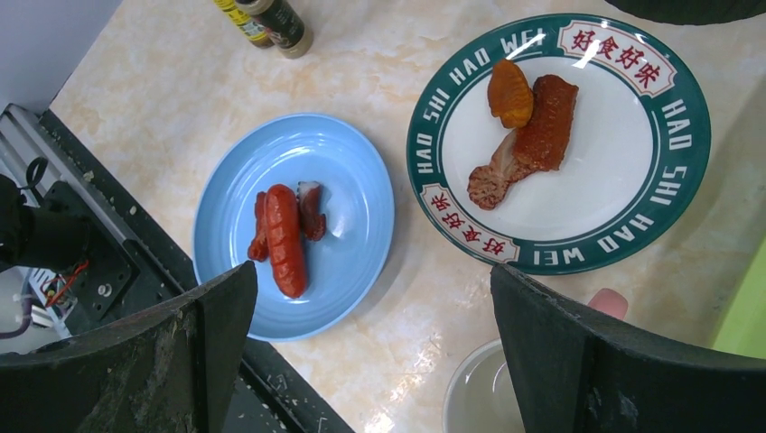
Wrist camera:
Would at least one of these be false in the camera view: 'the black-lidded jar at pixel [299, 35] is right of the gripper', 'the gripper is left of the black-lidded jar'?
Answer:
Yes.
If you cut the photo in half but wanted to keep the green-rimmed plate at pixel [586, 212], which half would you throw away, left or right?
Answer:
Left.
